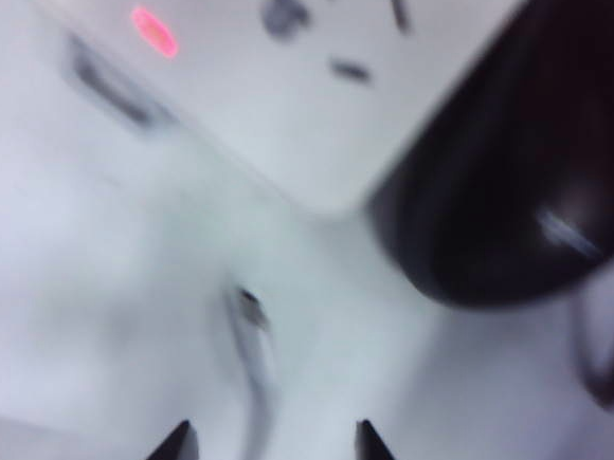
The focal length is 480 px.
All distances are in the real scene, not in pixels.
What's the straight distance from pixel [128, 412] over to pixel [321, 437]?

57 millimeters

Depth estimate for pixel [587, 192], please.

102 millimeters

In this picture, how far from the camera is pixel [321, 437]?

147 millimeters

